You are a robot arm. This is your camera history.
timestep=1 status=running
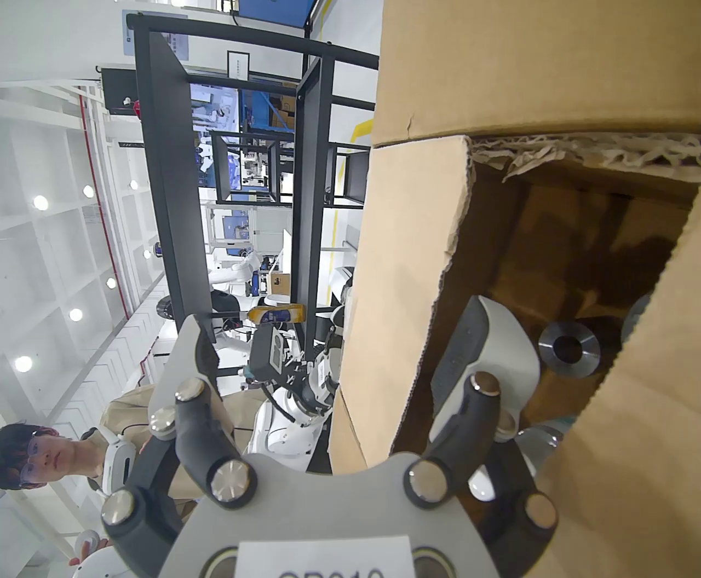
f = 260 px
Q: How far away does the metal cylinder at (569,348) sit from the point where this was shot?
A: 15.8 centimeters.
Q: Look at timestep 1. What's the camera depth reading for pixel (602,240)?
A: 17.4 centimeters.
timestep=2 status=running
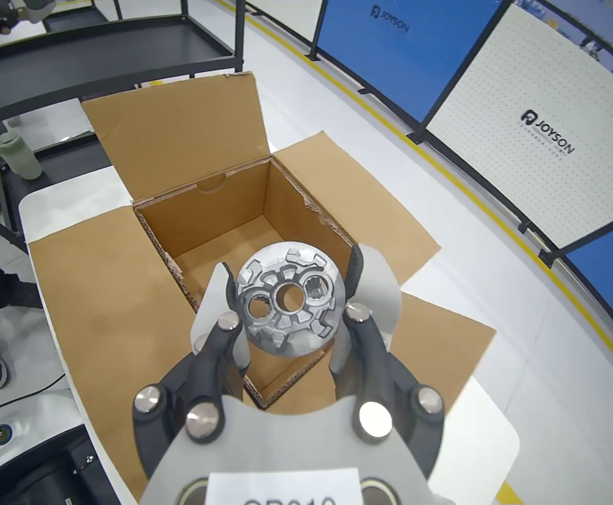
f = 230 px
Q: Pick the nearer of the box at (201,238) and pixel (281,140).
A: The box at (201,238).
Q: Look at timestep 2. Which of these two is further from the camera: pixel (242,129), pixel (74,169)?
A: Pixel (74,169).
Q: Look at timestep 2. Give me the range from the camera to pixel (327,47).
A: 230.1 centimeters.
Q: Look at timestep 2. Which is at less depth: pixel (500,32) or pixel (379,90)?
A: Pixel (500,32).
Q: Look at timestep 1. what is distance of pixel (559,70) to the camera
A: 6.2 centimeters.
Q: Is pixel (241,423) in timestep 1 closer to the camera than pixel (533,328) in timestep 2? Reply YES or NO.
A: YES.
